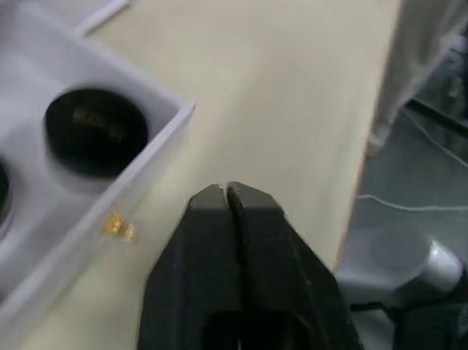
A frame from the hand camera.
Q1. Toward which side of the image, left or right, must the black compact move to be horizontally centred?
A1. Right.

Q2. If the gripper fingers can only open to 10 cm, is the black compact too wide to fit between them?
A2. Nope.

